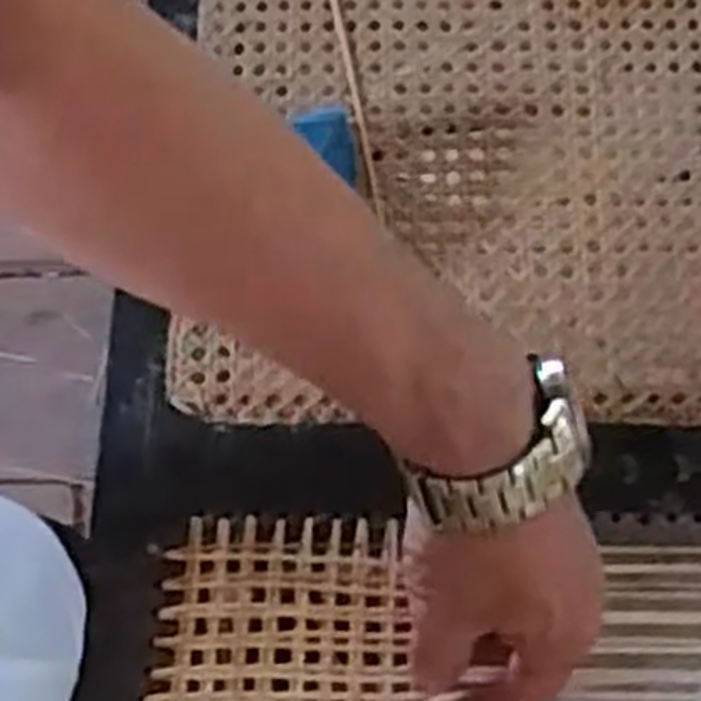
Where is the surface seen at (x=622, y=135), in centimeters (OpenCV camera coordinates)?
(13.9, -10.9, 57.9)

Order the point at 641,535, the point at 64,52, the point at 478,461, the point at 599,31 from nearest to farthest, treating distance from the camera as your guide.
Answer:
the point at 64,52 → the point at 478,461 → the point at 641,535 → the point at 599,31

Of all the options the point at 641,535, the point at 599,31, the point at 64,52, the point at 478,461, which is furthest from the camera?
the point at 599,31

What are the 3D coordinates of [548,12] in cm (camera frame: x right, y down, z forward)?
(10.5, -17.8, 59.6)

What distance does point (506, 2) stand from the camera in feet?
1.969

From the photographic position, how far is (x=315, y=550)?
53.6 cm

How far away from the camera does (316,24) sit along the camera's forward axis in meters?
0.600

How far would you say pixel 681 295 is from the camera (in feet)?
1.833

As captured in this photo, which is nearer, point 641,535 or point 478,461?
point 478,461

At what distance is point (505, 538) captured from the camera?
0.396m

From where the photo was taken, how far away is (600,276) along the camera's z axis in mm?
563

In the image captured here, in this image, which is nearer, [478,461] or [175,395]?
[478,461]

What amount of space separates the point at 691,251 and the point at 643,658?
19.2 centimetres

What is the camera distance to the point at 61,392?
1364 millimetres

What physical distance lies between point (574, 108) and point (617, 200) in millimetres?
55

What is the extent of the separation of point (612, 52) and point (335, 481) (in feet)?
0.854

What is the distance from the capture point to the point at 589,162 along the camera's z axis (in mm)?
576

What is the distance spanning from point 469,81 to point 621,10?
91 mm

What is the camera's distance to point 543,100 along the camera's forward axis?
584 mm

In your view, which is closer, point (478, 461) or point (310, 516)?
point (478, 461)

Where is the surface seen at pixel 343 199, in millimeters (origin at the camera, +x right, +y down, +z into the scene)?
(-2, -47, 356)

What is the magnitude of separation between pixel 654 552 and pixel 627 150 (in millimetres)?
197

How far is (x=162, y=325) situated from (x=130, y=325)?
1.5cm
